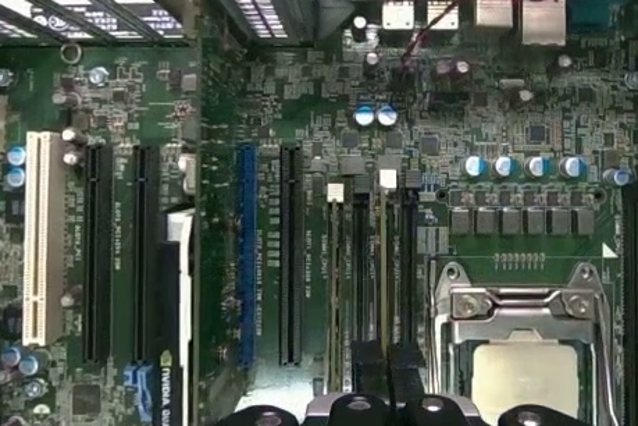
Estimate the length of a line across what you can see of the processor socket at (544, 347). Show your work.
True size ~ 7.5 cm
Edges: (430, 347), (610, 347)
Size in pixels = 610 - 430 = 180 px
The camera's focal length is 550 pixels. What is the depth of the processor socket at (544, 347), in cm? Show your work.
Depth = focal length * true size / size in pixels = 550 * 7.5 / 180 = 22.9 cm
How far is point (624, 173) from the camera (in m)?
0.225
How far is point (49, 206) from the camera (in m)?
0.221
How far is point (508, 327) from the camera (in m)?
0.226
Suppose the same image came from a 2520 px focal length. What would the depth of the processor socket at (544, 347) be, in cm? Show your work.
Depth = focal length * true size / size in pixels = 2520 * 7.5 / 180 = 105.0 cm
